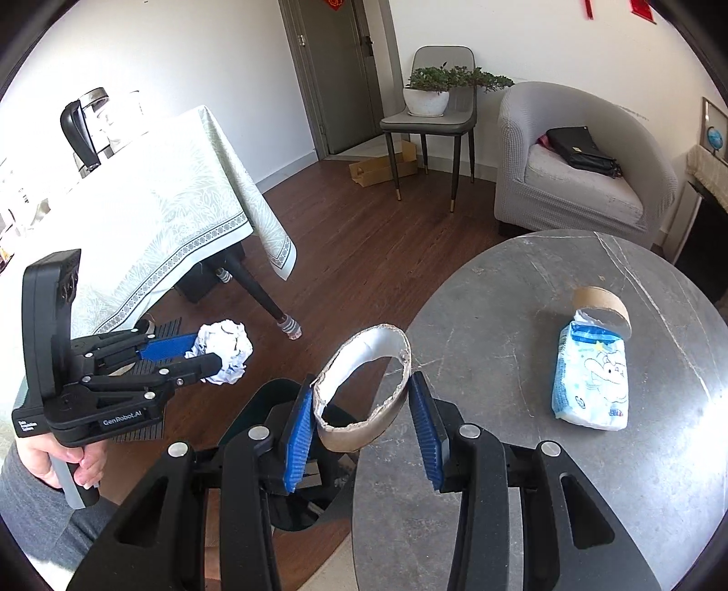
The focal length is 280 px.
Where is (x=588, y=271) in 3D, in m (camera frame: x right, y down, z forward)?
(0.223, -0.035, 0.210)

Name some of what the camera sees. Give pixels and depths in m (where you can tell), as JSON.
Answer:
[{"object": "round grey table", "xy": [607, 462]}, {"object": "blue-white tissue pack", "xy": [592, 382], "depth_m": 0.129}, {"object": "bin", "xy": [269, 409]}, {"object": "squashed cardboard tape ring", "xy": [362, 387]}]

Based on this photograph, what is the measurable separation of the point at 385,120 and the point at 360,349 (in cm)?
133.5

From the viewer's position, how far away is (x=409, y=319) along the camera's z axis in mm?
864

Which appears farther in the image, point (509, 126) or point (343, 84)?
point (343, 84)

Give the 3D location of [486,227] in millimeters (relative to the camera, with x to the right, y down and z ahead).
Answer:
(543, -348, 1120)

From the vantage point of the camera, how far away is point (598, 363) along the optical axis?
13.6cm

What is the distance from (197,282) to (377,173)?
3.809 feet

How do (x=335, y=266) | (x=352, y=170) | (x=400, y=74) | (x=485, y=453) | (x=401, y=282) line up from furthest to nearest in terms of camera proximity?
1. (x=352, y=170)
2. (x=400, y=74)
3. (x=335, y=266)
4. (x=401, y=282)
5. (x=485, y=453)

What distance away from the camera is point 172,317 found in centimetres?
108.7

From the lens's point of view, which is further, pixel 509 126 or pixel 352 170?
pixel 352 170

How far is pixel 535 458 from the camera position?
6.1 centimetres

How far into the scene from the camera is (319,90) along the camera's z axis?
170.3cm

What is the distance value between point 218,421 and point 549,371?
854 millimetres

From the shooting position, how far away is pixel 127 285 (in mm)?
366

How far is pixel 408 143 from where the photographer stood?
1507mm

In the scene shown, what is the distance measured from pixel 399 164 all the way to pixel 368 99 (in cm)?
123.4

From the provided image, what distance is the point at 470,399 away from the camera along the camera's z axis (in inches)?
6.34
